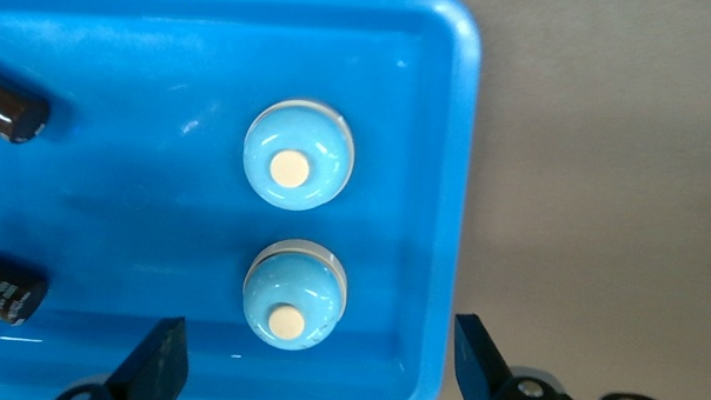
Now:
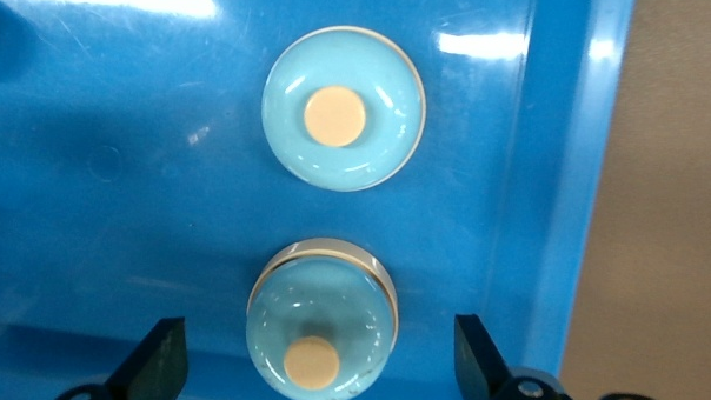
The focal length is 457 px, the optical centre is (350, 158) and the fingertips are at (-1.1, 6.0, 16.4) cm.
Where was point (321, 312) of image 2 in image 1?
[291, 289]
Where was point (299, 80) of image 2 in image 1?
[266, 145]
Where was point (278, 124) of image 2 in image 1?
[254, 172]
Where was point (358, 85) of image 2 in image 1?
[303, 146]
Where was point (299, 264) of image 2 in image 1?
[277, 258]
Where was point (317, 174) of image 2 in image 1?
[283, 202]
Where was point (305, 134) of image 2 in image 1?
[272, 180]
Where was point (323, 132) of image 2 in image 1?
[283, 179]
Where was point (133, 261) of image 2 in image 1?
[161, 260]
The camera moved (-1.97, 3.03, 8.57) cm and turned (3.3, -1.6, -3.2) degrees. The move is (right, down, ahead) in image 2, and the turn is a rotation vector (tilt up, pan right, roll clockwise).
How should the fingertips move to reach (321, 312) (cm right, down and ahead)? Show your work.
Same point in image 1: (291, 289)
Lens distortion: small
With the camera's turn undone = (291, 289) rotated by (-3.3, 1.6, 3.2) degrees = (295, 314)
Shift in x = 295 − 321 = -26 px
Pixels from centre = 295 − 350 = -55 px
Depth = (focal length × move right − pixels from centre × move ahead) / shift = (457 × (-1.97) − (-55) × 8.57) / (-26) = (-900.29 − (-471.35)) / (-26) = -428.94 / (-26) = 16.5 cm
Right of the camera = (x − centre x) × depth / focal length = (321 − 350) × 16.5 / 457 = -1.0 cm
Down from the camera = (y − centre y) × depth / focal length = (312 − 158) × 16.5 / 457 = 5.6 cm
Offset = (right, down, depth) − fingertips = (-1.0, 5.6, 16.5) − (-1.1, 6.0, 16.4) = (0.1, -0.4, 0.1) cm
Between the fingers? yes
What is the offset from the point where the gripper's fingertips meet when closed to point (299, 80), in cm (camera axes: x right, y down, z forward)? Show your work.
Same point in image 1: (266, 145)
Lens distortion: small
With the camera's turn undone = (266, 145) rotated by (-3.3, 1.6, 3.2) degrees = (279, 167)
Shift in y = 167 − 80 = 87 px
Pixels from centre = 167 − 158 = 9 px
Depth = (focal length × move down − pixels from centre × move ahead) / shift = (457 × 3.03 − 9 × 8.57) / 87 = (1384.71 − 77.13) / 87 = 1307.58 / 87 = 15.0 cm
Right of the camera = (x − centre x) × depth / focal length = (299 − 350) × 15.0 / 457 = -1.7 cm
Down from the camera = (y − centre y) × depth / focal length = (80 − 158) × 15.0 / 457 = -2.6 cm
Offset = (right, down, depth) − fingertips = (-1.7, -2.6, 15.0) − (-1.1, 6.0, 16.4) = (-0.6, -8.6, -1.4) cm
Between the fingers? no
